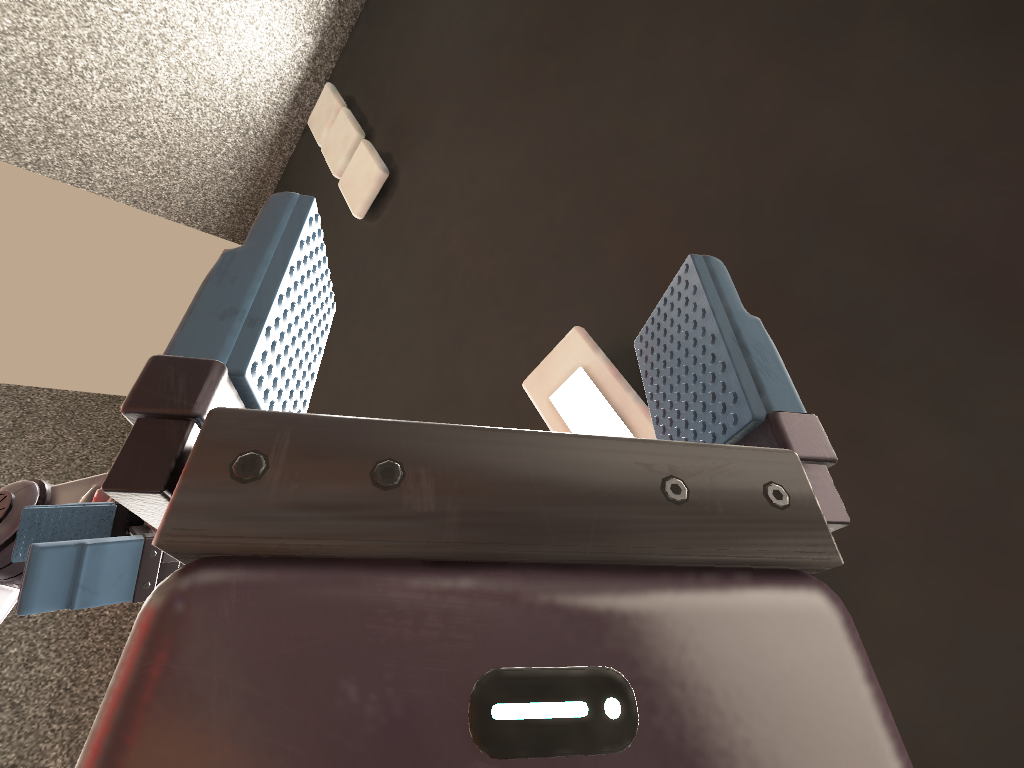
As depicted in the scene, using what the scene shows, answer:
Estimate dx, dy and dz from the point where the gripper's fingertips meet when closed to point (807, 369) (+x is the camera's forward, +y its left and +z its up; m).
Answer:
(1.137, -0.834, 0.012)

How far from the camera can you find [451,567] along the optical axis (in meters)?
0.06

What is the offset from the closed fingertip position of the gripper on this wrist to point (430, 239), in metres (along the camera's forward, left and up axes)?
(2.413, 0.458, 0.788)

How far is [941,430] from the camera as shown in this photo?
1.07 m

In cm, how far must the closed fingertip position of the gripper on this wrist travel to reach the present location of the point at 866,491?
139.0

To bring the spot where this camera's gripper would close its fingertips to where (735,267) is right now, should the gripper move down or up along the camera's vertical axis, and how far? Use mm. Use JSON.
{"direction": "up", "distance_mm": 343}

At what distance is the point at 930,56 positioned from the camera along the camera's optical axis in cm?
119.4

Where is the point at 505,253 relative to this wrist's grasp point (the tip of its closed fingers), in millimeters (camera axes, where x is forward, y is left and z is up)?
(2001, 28, 589)

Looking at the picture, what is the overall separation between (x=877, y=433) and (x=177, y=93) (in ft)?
16.09

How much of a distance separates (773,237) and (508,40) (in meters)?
1.87

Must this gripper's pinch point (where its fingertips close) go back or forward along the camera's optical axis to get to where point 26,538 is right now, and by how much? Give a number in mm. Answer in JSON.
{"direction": "forward", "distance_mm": 197}

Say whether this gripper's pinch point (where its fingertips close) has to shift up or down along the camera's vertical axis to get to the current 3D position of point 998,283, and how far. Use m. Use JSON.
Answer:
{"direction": "up", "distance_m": 0.205}

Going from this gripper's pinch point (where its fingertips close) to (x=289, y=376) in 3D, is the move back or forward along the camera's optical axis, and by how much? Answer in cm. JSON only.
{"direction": "back", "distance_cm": 3.0}

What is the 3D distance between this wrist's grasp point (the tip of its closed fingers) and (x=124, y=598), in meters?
0.33

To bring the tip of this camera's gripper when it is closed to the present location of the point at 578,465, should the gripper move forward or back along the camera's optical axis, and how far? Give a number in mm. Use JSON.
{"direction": "back", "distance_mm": 59}

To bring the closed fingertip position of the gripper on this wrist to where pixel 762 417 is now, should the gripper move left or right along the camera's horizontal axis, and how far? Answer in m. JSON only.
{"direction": "right", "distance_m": 0.054}

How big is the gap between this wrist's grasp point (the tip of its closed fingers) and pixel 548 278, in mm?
1861

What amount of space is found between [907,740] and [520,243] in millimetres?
1996

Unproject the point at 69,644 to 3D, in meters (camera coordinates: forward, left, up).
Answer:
(3.891, 3.830, -2.255)

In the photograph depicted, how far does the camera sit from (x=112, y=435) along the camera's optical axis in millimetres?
5313
